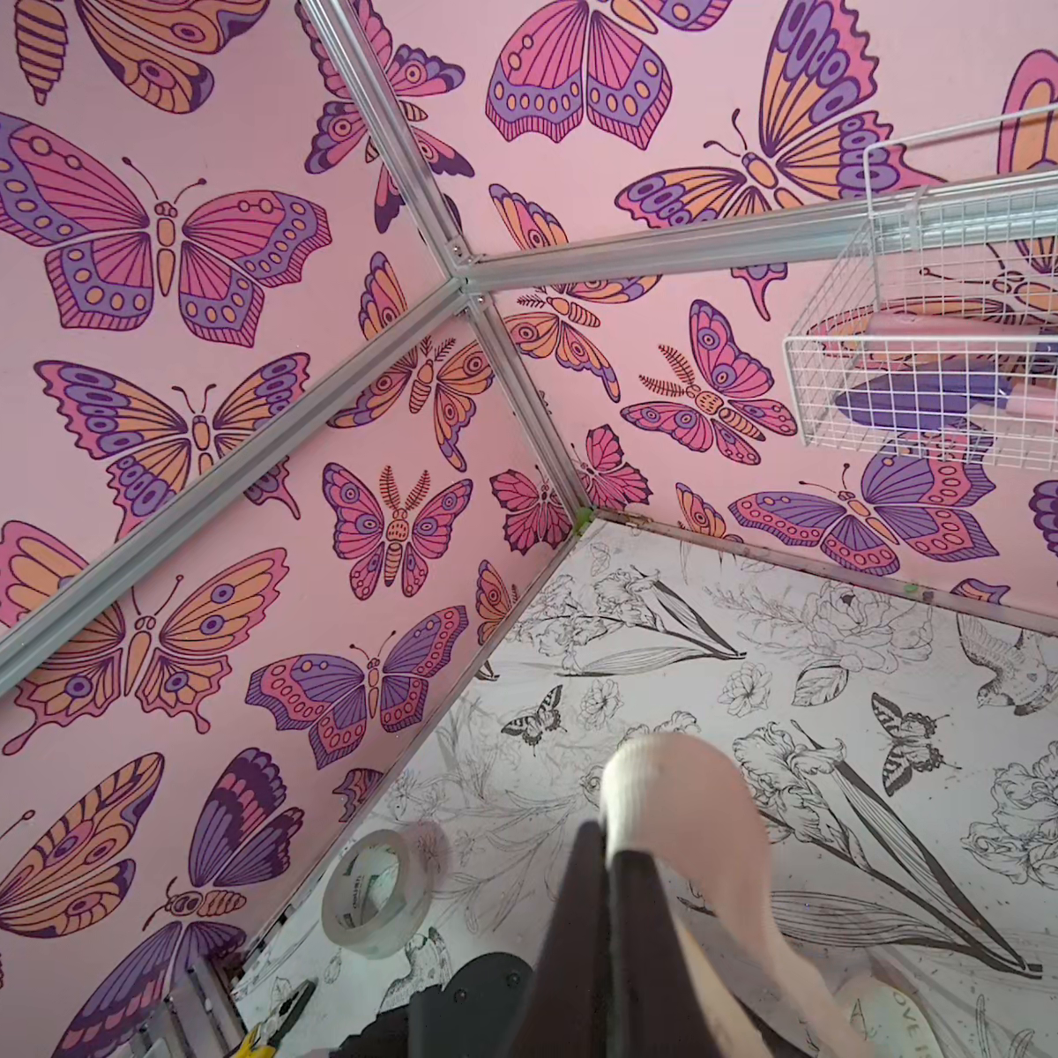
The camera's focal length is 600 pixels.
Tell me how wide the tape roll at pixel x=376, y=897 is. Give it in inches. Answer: Something like 4.3 in.
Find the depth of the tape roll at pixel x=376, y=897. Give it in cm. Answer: I'd estimate 65.0 cm.
